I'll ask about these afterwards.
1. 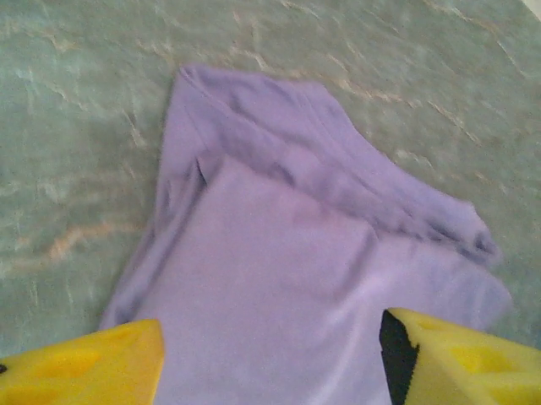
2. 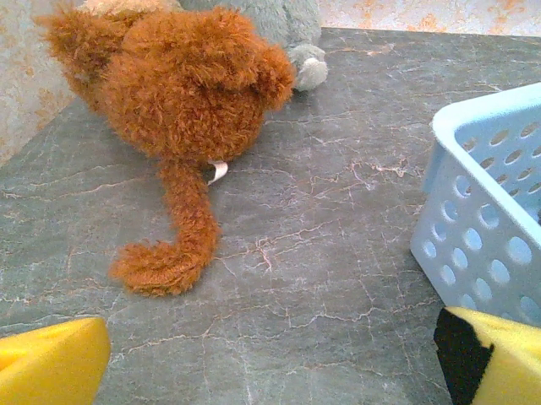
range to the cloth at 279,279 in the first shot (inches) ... 7
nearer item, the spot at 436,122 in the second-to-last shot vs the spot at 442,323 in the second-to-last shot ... spot at 442,323 in the second-to-last shot
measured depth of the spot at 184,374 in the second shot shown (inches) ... 6
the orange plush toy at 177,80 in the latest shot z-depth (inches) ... 7
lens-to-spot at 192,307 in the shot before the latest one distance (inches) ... 7
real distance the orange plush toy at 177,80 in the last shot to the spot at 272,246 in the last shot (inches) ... 4
